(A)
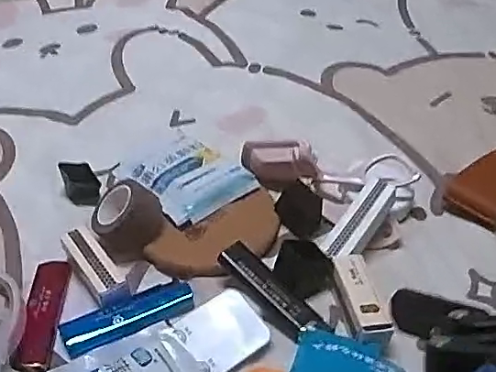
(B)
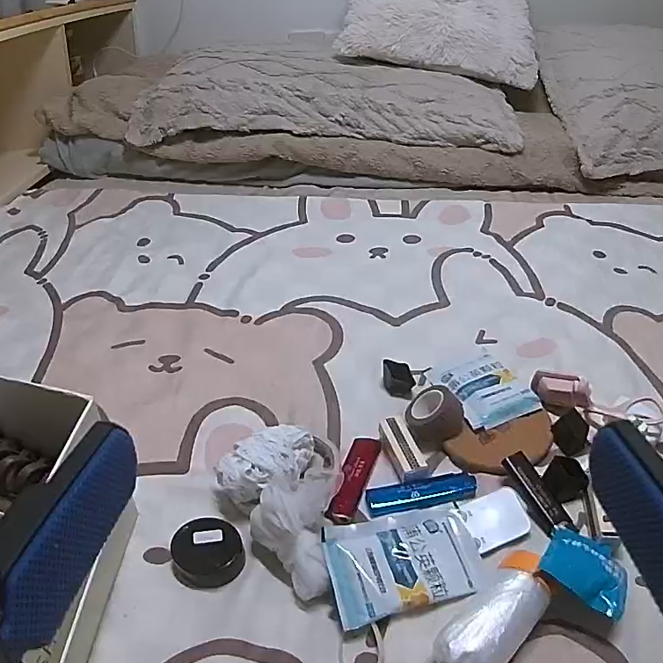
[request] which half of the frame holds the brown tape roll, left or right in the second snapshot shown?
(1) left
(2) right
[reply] (2)
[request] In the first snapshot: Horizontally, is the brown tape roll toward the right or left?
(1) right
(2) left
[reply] (2)
